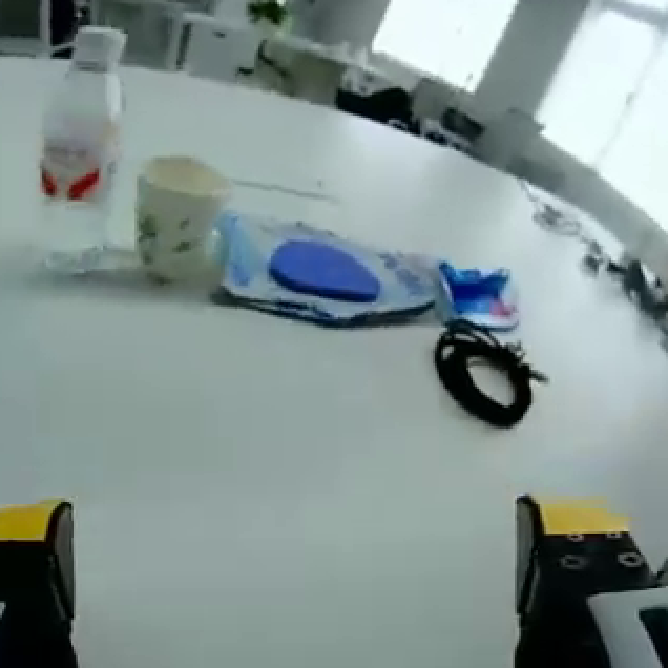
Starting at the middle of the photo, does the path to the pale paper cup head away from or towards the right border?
Away from
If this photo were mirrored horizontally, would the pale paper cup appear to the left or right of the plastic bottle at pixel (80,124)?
Left
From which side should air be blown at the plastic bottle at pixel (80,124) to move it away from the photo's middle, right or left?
Right
